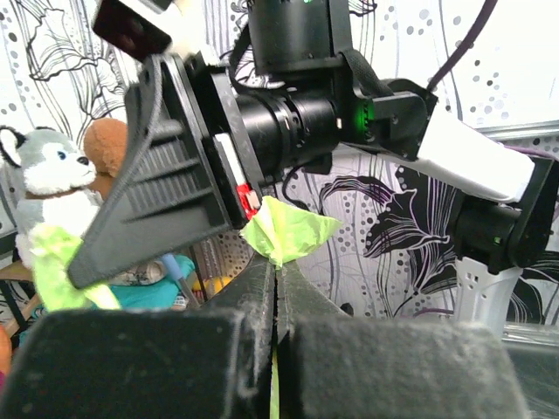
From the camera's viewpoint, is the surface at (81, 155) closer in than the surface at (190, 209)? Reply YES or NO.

NO

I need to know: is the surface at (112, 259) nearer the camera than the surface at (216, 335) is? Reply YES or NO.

NO

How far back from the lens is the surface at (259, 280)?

10.0 cm

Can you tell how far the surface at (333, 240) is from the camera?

87.7 cm

